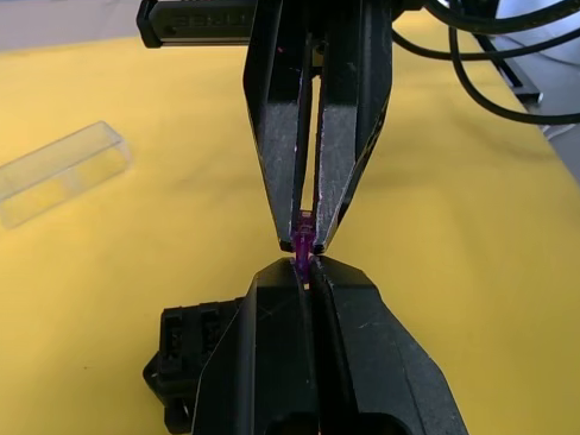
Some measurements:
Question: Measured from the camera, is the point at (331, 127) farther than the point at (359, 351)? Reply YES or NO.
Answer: YES

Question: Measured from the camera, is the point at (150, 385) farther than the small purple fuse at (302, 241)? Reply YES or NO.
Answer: YES

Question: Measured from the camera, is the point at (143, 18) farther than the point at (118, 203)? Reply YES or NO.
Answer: NO

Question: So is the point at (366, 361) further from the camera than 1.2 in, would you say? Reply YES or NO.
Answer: YES

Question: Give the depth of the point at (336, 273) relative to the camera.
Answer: Estimated at 3.4 in.

